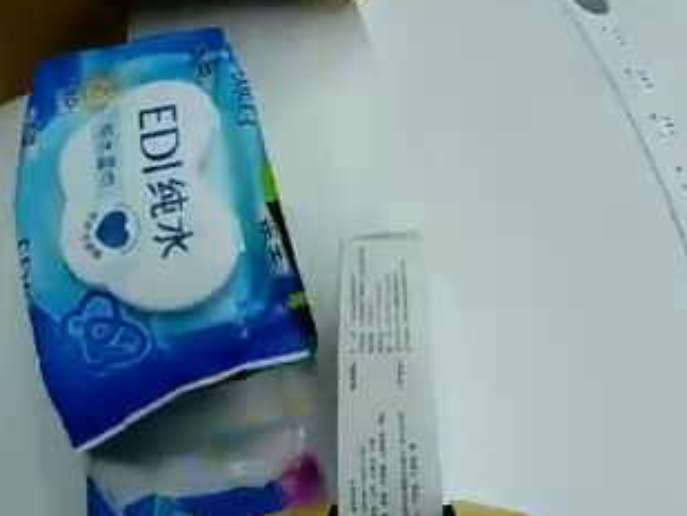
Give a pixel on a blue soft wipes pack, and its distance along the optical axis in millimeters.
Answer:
(150, 232), 170 millimeters

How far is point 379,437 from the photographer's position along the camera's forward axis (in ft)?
0.391

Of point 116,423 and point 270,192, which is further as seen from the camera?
point 270,192

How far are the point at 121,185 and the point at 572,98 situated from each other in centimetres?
26.0

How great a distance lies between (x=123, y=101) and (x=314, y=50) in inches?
4.57

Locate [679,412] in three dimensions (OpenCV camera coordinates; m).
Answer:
(0.187, 0.084, 0.203)

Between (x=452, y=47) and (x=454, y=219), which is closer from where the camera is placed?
(x=454, y=219)

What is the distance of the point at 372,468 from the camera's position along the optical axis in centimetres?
11.3

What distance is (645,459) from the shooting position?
194 mm

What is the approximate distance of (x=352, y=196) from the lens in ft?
0.746

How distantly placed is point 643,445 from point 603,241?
0.379ft

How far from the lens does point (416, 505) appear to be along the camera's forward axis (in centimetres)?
10.5

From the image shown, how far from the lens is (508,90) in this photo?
10.19 inches

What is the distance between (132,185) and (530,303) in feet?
0.620

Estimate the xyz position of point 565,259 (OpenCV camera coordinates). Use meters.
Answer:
(0.115, -0.001, 0.226)

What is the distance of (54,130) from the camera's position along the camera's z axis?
0.185 meters

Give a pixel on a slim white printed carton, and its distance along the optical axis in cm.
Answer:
(390,410), 12.4 cm

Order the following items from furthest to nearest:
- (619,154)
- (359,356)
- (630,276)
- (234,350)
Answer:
(619,154)
(630,276)
(234,350)
(359,356)

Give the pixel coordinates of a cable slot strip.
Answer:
(656, 132)

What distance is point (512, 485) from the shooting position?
0.188 m
